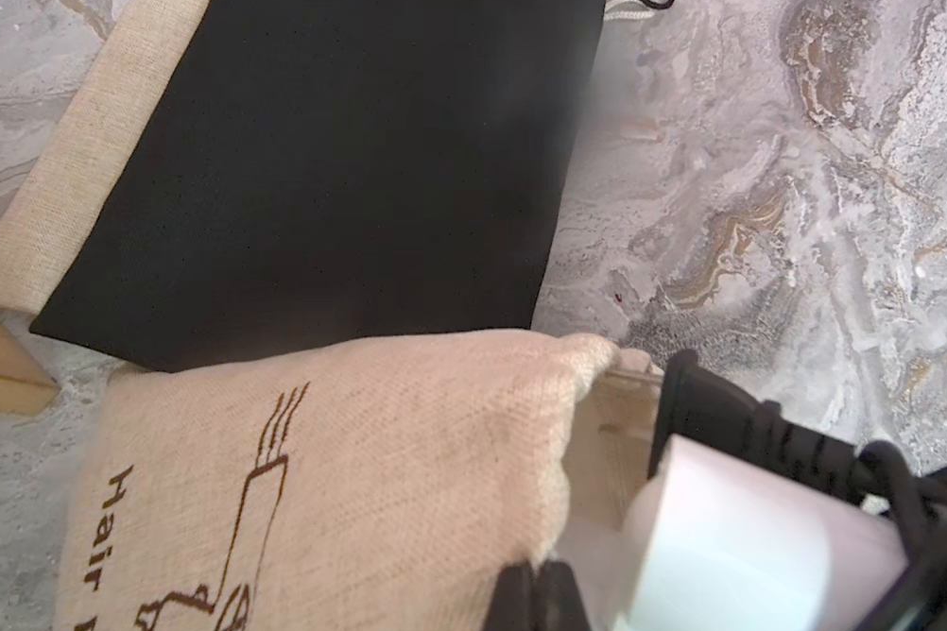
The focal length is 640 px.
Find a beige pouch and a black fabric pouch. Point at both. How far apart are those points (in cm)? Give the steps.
Beige pouch: at (11, 276), depth ≈ 28.6 cm
Black fabric pouch: at (339, 189), depth ≈ 29.5 cm
Gap in the image plane ≈ 14.9 cm
Depth gap = 29.5 − 28.6 = 0.9 cm
Straight-line distance = √(gap in the image plane² + depth gap²) = √(14.9² + 0.9²) = 14.9 cm
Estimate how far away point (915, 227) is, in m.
0.316
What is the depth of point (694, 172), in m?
0.322
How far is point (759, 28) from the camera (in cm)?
35.2
